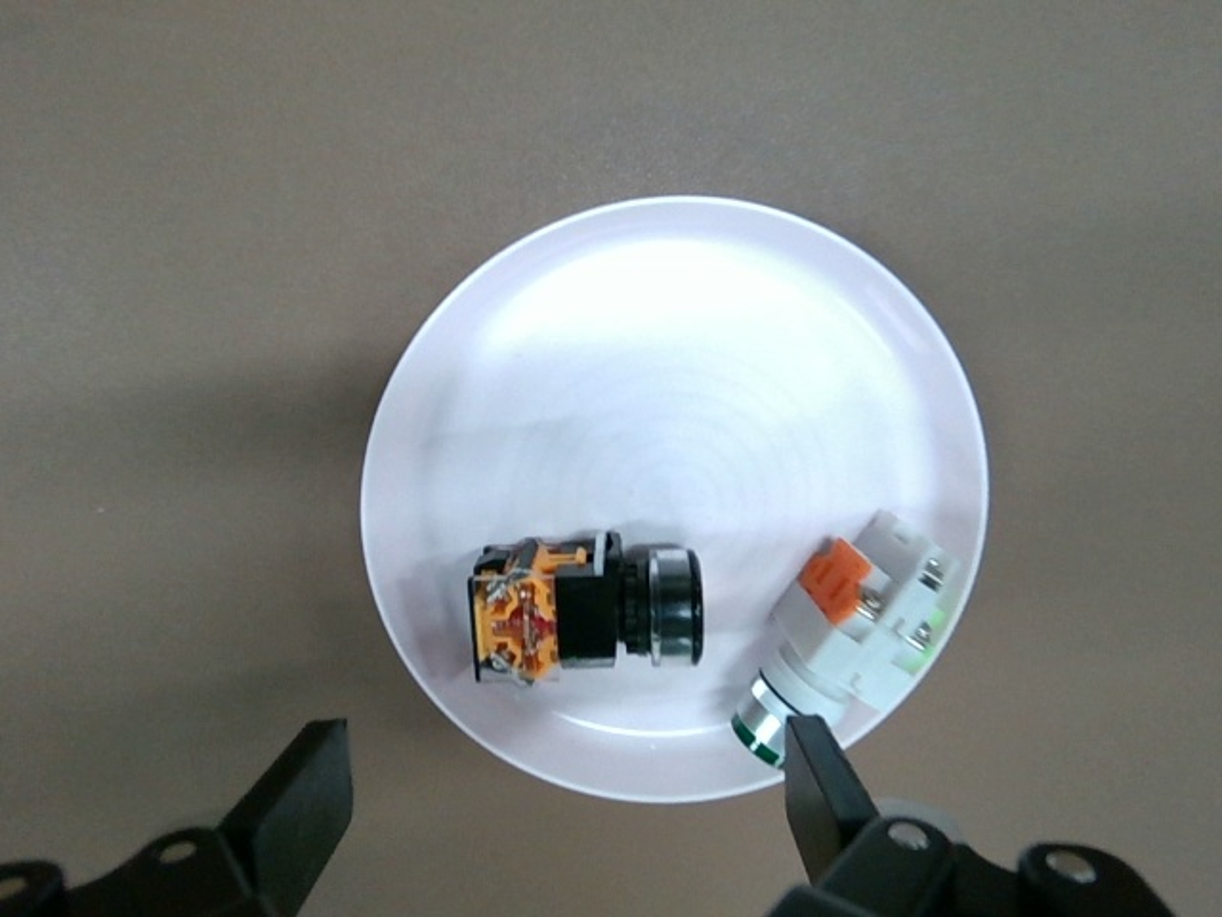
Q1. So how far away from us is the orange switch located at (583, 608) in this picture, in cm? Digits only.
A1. 20.8

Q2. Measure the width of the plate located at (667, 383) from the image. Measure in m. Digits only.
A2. 0.184

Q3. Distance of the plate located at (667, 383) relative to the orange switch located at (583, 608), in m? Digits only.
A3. 0.072

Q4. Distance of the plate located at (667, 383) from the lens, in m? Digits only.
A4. 0.225

